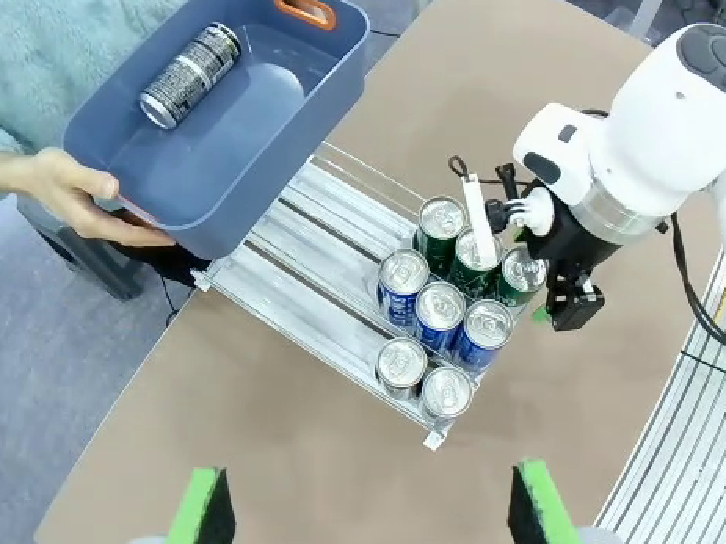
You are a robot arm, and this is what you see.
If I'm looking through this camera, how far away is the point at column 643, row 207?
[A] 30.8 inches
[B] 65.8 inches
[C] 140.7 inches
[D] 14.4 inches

D

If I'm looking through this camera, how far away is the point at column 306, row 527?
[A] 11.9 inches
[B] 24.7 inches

B

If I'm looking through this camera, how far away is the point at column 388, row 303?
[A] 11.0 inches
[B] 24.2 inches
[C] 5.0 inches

B

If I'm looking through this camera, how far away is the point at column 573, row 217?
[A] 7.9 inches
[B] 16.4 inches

B

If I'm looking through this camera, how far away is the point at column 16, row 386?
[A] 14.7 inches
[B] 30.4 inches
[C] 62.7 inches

C

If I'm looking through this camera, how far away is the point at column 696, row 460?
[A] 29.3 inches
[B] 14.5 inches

A

